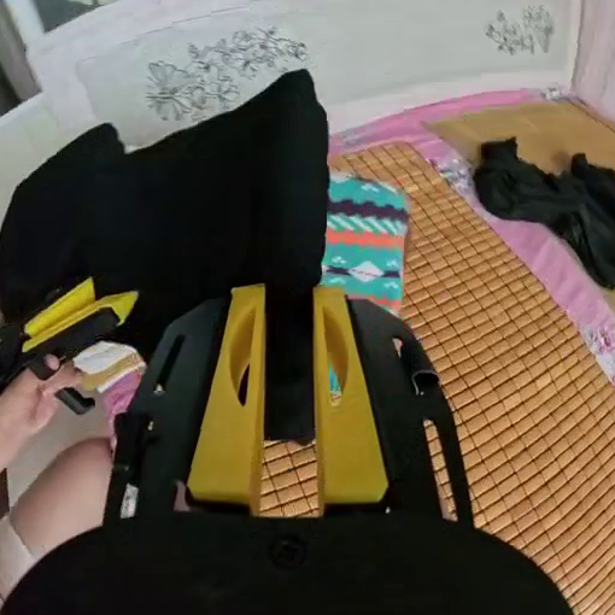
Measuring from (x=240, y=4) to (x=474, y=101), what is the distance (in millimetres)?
892

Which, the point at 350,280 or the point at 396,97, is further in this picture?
the point at 396,97

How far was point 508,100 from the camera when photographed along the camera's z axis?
1.041m

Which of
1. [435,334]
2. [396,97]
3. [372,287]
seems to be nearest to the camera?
[372,287]

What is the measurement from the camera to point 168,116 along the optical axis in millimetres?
772

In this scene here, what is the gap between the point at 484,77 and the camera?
1042mm

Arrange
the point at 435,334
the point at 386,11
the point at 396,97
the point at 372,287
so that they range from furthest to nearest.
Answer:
the point at 396,97, the point at 386,11, the point at 435,334, the point at 372,287

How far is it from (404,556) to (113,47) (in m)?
0.984

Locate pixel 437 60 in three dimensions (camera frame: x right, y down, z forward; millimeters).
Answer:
(469, -844, 943)

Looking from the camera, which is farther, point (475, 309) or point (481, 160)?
point (481, 160)

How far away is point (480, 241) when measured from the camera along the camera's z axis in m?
0.693

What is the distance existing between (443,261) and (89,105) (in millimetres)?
937

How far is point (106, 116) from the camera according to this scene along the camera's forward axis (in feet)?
2.284

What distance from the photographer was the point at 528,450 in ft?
1.516

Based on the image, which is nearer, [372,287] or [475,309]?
[372,287]

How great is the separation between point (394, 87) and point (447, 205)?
537mm

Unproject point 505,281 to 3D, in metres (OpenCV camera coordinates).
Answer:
(0.409, -0.048, 0.632)

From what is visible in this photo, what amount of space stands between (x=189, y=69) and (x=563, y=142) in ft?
3.990

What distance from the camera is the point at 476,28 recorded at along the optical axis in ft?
2.877

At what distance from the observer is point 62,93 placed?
0.602m

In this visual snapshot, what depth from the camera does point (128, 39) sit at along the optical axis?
23.05 inches

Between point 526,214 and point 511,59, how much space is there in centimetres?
88.0

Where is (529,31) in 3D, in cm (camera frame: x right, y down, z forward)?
(95.2, -110.6, 93.4)
